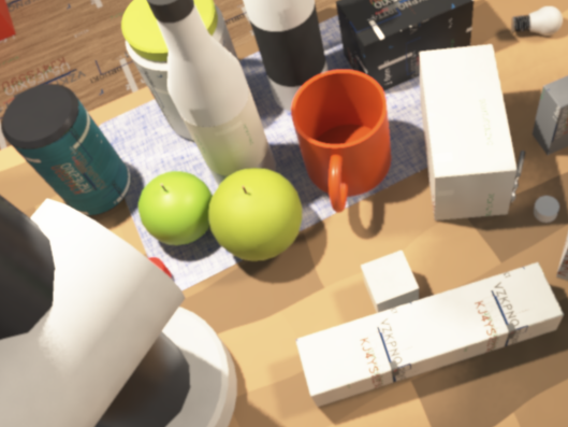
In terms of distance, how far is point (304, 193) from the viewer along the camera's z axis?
0.639m

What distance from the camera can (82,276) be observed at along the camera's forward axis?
0.385 m

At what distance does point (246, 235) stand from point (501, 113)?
0.766 feet

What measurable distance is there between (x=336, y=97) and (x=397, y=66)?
77 mm

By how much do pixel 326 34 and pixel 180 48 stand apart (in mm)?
274

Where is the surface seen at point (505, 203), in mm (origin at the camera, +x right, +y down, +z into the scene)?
(190, -8, 573)

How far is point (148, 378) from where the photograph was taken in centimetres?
46.4

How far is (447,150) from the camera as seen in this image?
54.6 cm

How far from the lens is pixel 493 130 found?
0.546 meters

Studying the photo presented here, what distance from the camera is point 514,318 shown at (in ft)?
1.671

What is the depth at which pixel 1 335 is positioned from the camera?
36.8cm

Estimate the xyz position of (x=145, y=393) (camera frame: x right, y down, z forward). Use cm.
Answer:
(-9.2, 12.0, 46.8)

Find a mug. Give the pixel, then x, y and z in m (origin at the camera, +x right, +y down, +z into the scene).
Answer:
(343, 121), at (0.057, -0.090, 0.658)

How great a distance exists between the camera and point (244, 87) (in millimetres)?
546

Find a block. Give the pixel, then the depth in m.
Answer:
[390, 282], 0.543 m
